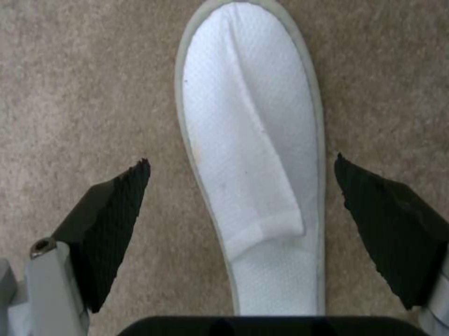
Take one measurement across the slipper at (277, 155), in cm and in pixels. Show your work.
Actual size ≈ 11.5 cm
Endpoints: (190, 163), (325, 152)
Size in the image = √((325 − 190)² + (163 − 152)²) = 135 px
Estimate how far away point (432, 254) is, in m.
0.071
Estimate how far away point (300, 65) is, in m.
0.168
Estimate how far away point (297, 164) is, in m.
0.179
